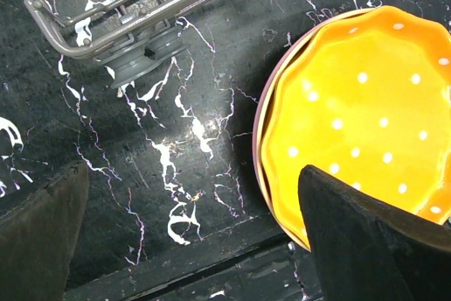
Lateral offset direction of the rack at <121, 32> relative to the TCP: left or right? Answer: left
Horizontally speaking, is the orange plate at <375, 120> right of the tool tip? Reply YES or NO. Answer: YES
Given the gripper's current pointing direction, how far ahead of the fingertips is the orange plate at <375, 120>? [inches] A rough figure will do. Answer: 4
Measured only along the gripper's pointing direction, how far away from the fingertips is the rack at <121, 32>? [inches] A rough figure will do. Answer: 3
